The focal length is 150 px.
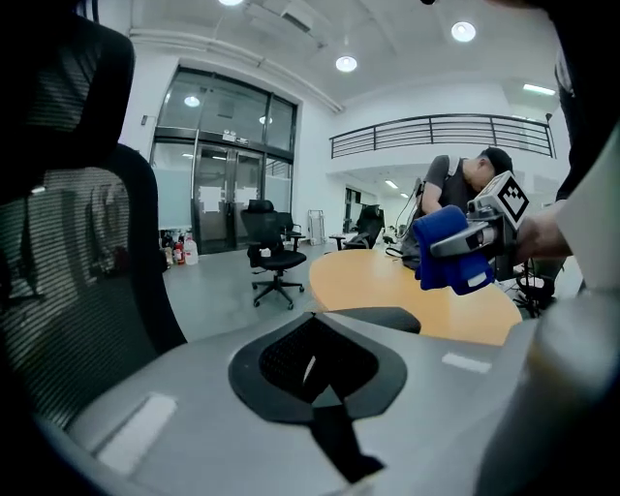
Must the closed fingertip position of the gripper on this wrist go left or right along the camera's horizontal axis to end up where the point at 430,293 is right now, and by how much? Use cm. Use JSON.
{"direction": "right", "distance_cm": 42.1}

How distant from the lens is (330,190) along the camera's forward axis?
4.83 m

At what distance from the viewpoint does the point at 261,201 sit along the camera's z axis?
1.76 m

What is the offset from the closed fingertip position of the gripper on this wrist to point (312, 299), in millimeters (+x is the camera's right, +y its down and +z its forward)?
(-17, 602, 1535)

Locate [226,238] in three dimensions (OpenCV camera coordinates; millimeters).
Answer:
(-2014, -115, 3106)

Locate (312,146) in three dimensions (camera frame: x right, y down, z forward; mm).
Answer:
(-24, -2922, 3941)

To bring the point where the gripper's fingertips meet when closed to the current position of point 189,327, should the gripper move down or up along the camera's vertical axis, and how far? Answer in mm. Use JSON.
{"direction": "down", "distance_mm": 696}

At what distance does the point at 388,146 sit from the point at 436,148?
119.7cm

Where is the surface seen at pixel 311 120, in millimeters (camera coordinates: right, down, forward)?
(-54, -3750, 3685)

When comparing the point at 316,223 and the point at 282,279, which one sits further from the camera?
the point at 316,223

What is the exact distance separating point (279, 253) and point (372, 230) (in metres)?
1.12

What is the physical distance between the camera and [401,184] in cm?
466.0

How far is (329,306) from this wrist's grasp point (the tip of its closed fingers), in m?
0.30

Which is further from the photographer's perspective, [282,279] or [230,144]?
[230,144]

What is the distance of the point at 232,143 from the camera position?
2.68m

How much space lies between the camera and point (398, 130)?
2875 millimetres

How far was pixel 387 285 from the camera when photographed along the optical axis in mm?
515

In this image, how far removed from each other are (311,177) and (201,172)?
2.90 m

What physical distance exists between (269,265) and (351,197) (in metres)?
5.61

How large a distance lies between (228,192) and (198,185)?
0.67 metres

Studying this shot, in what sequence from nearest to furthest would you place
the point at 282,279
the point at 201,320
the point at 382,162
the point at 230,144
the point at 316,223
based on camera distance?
the point at 201,320
the point at 282,279
the point at 230,144
the point at 382,162
the point at 316,223

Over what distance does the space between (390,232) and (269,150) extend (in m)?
5.98

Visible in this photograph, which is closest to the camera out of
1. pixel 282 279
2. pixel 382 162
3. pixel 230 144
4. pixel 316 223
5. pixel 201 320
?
pixel 201 320

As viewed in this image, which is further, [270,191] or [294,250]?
[270,191]

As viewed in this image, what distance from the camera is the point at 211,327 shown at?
1036 mm

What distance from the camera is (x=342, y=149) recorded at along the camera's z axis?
4122mm

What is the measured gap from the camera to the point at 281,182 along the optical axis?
12.814ft
